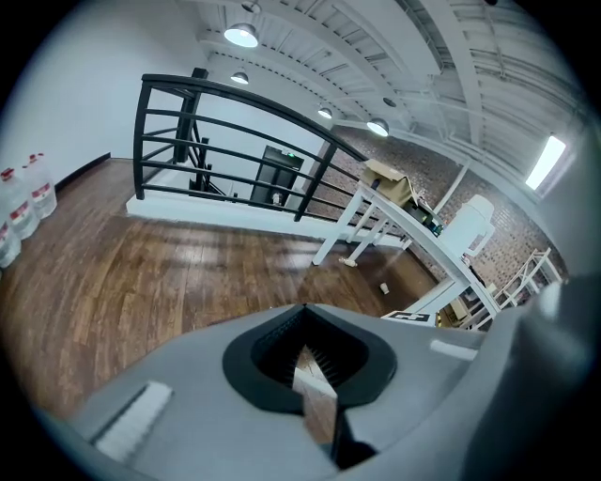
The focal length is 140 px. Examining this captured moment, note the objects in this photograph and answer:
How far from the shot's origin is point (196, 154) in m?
2.254

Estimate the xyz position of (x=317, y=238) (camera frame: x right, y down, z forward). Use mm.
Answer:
(194, 24, 1645)

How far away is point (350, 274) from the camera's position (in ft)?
4.446

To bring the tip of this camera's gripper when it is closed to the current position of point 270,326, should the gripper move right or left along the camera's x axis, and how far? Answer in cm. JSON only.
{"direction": "left", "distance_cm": 2.6}

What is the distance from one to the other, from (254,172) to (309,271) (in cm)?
519.6

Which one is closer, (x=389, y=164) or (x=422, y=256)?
(x=422, y=256)

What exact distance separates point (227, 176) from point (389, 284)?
2010 millimetres

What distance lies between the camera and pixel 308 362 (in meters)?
0.601

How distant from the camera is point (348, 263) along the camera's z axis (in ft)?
4.773

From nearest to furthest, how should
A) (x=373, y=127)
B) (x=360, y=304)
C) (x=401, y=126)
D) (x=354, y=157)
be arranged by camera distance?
(x=360, y=304) → (x=354, y=157) → (x=373, y=127) → (x=401, y=126)

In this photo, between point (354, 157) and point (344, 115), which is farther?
point (344, 115)

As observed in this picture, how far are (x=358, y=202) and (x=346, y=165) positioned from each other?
4.674m

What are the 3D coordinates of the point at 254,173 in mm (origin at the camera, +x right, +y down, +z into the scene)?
(-1814, -2462, 5151)

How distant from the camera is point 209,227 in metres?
1.032

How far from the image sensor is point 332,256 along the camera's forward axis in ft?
4.878

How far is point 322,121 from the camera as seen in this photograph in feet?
16.928

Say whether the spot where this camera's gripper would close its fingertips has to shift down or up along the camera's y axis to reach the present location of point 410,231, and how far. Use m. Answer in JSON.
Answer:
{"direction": "up", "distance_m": 0.076}

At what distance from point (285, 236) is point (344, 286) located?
0.726 meters

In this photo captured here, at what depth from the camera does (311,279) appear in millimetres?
1091

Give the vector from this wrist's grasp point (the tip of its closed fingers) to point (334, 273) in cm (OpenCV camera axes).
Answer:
(30.1, 29.7, 115.8)

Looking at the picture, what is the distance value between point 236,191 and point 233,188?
0.149m

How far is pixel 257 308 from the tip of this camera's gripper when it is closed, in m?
0.766

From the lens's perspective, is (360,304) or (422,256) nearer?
(360,304)

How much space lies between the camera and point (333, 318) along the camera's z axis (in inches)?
3.38

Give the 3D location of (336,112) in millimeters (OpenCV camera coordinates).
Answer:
(1565, -5495, 5005)

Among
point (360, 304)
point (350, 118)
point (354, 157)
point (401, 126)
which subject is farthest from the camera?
point (350, 118)

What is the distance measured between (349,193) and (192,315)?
1.671m
